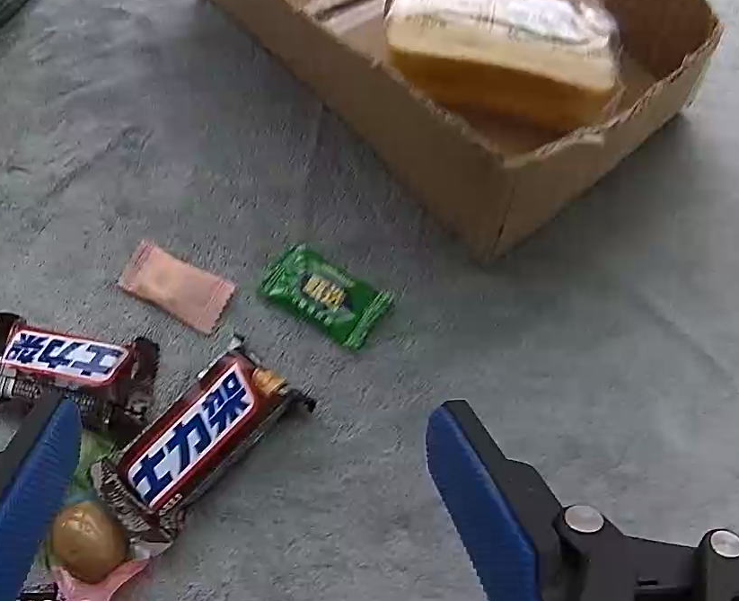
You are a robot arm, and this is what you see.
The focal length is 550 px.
**Question:** What's the depth to the surface at <379, 206>? Measure in centimeters. Tell me briefly.
**Answer:** Around 22.5cm.

**Question:** Find the depth of the grey cloth seen at <651, 366>. Measure in centimeters. Tell me briefly.
**Answer:** 19.3cm from the camera.

**Question:** Tell me how far into the scene the surface at <316, 13> sits, measured from the camera. Measure in centimeters. Answer in a sentence.
**Answer:** That's 27.3cm.

**Question:** What's the camera's distance to the surface at <210, 322>? Measure in centimeters. Answer in a sentence.
**Answer:** I'd estimate 20.3cm.

**Question:** What's the distance from my viewpoint to the surface at <615, 311>? Measure in centimeters. Answer in a sentence.
**Answer:** Its depth is about 20.3cm.

**Question:** What's the depth of the surface at <172, 389> in this frame? Measure in centimeters. Answer in a sentence.
**Answer:** Its depth is about 19.0cm.

**Question:** what is distance of the surface at <100, 297> to the camera
Measure in centimeters. Answer in a sentence.
**Answer:** Its depth is about 20.9cm.

**Question:** I'd like the distance from the camera to the surface at <459, 200>. Measure in centimeters. Tell me briefly.
**Answer:** 19.2cm.

